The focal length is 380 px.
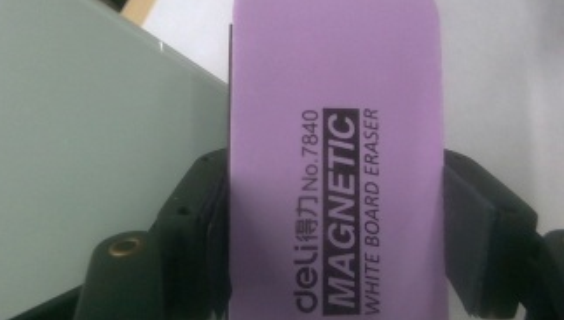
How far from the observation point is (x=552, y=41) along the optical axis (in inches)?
7.20

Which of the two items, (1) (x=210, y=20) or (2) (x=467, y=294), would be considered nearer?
(2) (x=467, y=294)

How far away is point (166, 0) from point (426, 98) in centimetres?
37.3

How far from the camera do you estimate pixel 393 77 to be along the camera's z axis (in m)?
0.082

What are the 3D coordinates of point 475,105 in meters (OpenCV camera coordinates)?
(0.098, -0.027, 0.187)

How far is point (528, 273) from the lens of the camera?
0.063 meters

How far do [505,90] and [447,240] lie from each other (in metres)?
0.141

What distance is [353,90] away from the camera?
8.1cm

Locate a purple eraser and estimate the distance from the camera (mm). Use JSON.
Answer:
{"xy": [339, 170], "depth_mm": 79}

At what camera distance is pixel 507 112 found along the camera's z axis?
0.178 metres

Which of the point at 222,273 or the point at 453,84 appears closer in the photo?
the point at 222,273

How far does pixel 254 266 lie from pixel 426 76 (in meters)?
0.055

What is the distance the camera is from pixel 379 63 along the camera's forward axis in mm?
82

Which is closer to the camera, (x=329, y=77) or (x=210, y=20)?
(x=329, y=77)

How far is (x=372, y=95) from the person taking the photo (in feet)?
0.267

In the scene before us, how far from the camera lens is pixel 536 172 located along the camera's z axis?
16.0 centimetres

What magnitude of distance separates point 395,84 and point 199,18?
0.993 feet

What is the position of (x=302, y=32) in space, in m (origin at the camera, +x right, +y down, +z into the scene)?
(0.005, -0.028, 0.083)
